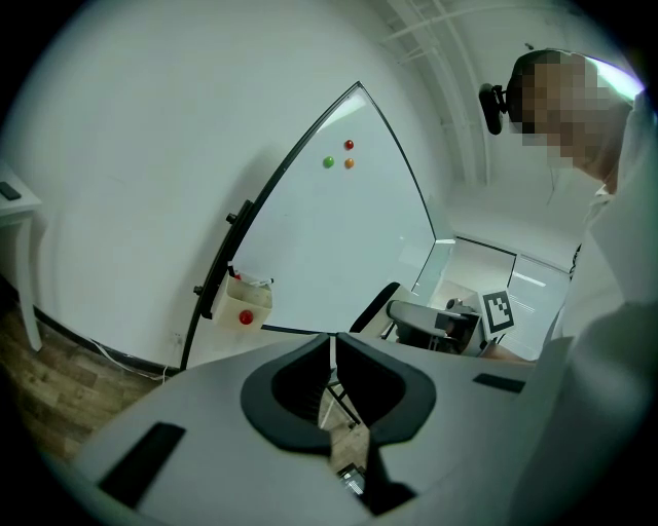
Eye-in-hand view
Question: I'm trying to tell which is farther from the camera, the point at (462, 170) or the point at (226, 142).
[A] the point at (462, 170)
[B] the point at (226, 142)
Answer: A

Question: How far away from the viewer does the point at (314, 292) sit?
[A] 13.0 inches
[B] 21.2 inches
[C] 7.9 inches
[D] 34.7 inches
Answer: B

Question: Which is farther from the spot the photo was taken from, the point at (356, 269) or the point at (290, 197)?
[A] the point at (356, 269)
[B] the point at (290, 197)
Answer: A

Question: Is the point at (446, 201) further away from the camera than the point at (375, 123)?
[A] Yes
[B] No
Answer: A

